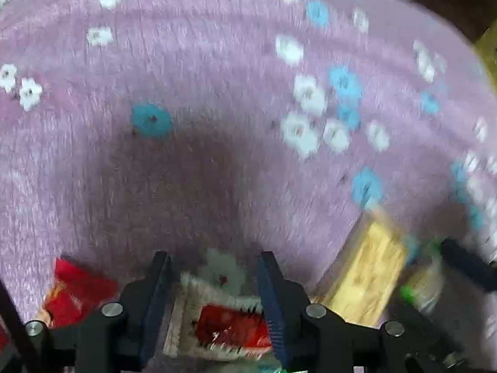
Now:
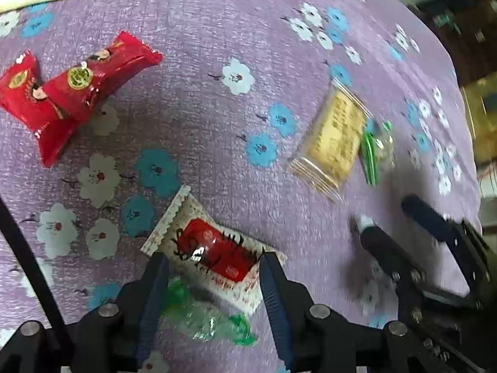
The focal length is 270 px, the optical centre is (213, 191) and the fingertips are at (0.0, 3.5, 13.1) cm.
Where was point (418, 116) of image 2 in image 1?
[465, 179]
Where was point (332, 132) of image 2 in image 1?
[351, 294]
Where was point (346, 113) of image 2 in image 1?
[377, 258]
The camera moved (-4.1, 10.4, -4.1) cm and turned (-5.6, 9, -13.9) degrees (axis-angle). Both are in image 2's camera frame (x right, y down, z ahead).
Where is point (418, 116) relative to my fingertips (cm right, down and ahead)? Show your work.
In image 1: (465, 179)
Lens distortion: too large to triangulate
Depth ≈ 22.3 cm
Right of the camera ≈ 22.4 cm
Down from the camera ≈ -8.2 cm
From the fingertips = (right, down, depth) − fingertips = (22.4, -8.2, 22.3) − (0.0, 3.5, 13.1) = (22.4, -11.7, 9.2) cm
Is that point where the fingertips would close? no
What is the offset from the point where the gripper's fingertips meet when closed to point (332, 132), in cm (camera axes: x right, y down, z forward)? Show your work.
In image 1: (351, 294)
Lens distortion: too large to triangulate
Depth ≈ 17.2 cm
Right of the camera ≈ 8.3 cm
Down from the camera ≈ -4.1 cm
From the fingertips = (right, down, depth) − fingertips = (8.3, -4.1, 17.2) − (0.0, 3.5, 13.1) = (8.3, -7.6, 4.1) cm
Is that point where the fingertips would close? no
